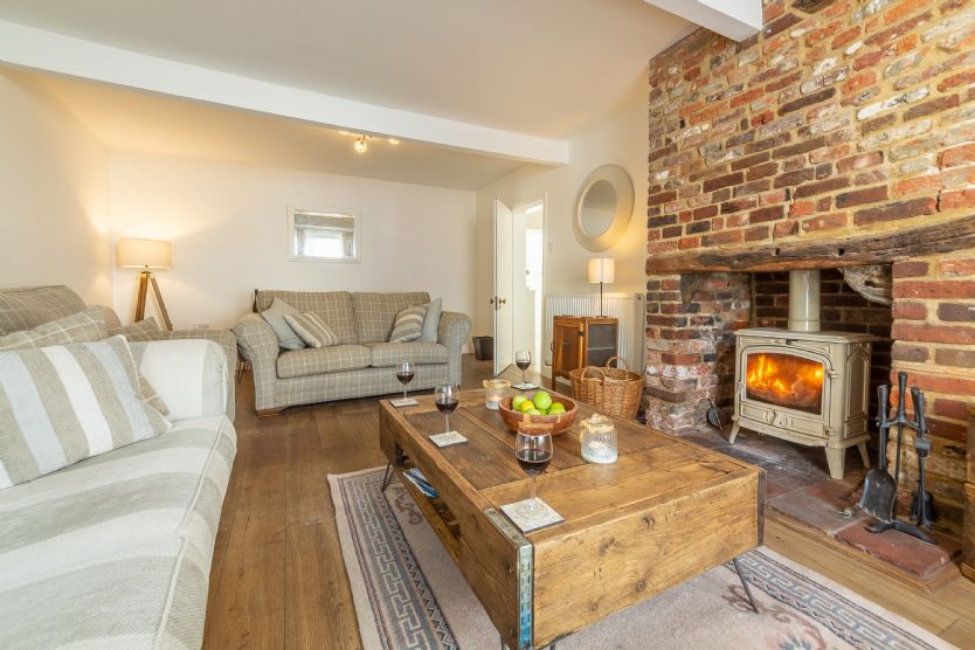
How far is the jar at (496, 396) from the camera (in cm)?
164.0
